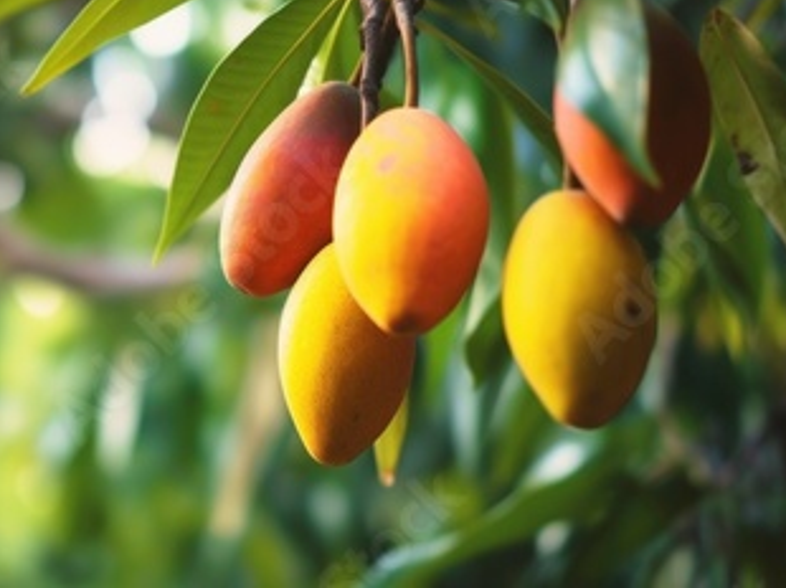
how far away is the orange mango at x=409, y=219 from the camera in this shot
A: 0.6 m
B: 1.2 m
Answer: B
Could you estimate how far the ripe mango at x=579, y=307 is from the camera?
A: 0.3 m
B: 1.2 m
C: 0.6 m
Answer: B
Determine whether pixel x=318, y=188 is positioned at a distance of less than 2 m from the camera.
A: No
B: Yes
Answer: B
